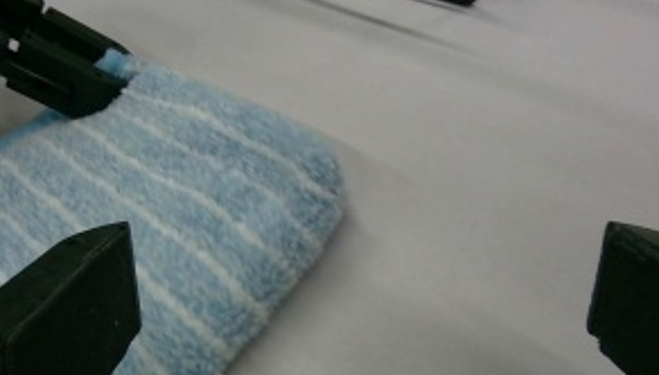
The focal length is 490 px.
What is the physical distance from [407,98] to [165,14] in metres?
0.15

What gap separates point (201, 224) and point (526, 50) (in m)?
0.14

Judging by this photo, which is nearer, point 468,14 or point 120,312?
point 120,312

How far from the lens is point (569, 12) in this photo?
20.5cm

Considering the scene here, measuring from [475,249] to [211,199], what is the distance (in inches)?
3.19

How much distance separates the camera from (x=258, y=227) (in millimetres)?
142

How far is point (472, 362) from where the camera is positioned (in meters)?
0.13

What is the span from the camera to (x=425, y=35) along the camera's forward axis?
0.701 ft

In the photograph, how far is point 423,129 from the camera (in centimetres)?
17.9

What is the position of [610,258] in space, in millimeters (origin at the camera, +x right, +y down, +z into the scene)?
(48, 12, 84)

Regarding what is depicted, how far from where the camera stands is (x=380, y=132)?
183 millimetres

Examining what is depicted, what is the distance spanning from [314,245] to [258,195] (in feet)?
0.07

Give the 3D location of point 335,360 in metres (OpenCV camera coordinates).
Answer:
(0.001, 0.047, 0.132)

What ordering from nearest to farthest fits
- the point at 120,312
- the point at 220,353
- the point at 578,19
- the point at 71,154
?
the point at 120,312 → the point at 220,353 → the point at 71,154 → the point at 578,19

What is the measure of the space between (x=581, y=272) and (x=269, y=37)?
0.17m

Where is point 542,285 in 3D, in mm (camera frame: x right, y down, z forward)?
(59, 27, 135)

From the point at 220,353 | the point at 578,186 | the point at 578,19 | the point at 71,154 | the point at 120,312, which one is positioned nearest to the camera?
the point at 120,312

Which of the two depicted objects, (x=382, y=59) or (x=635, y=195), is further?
(x=382, y=59)

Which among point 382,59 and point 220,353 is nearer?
point 220,353

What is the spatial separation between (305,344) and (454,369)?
41 mm

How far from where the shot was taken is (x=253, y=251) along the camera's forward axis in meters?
0.14

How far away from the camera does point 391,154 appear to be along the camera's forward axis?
0.17 meters

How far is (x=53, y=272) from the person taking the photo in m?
0.07
